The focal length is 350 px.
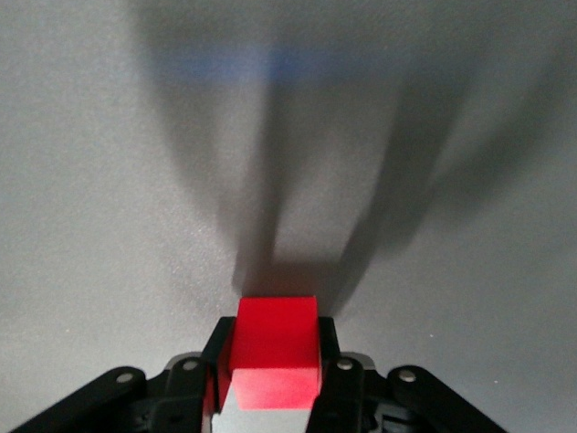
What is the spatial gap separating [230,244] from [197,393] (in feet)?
0.199

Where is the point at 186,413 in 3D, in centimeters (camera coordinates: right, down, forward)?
(-2.5, 4.9, 8.7)

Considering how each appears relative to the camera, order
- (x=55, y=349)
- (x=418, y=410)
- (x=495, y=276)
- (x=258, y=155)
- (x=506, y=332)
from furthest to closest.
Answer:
1. (x=55, y=349)
2. (x=506, y=332)
3. (x=495, y=276)
4. (x=258, y=155)
5. (x=418, y=410)

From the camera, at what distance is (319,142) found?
0.117 meters

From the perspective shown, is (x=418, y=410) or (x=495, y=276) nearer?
(x=418, y=410)

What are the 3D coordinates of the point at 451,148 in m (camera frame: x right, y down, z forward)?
(0.054, -0.023, 0.116)

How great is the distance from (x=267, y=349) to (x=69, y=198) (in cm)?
9.4

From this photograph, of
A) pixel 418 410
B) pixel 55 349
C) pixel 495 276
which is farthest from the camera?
pixel 55 349

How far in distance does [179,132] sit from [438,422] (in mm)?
112

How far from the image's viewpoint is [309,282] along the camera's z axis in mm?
156

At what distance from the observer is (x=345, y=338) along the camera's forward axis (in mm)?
181

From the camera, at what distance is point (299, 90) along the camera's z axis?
10.7 cm

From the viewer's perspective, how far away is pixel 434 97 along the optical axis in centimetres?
10.6

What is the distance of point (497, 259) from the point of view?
5.71 inches

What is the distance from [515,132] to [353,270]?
7.8 cm

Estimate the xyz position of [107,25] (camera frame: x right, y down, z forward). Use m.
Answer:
(-0.050, -0.053, 0.098)

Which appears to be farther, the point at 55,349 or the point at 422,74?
the point at 55,349

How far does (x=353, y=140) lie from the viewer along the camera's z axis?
0.116m

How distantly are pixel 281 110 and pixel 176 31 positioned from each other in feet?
0.119

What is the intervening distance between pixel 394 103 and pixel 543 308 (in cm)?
12.9

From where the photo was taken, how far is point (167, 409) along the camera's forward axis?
3.48 inches

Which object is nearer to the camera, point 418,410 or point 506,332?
point 418,410

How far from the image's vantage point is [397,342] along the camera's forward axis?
0.182 metres
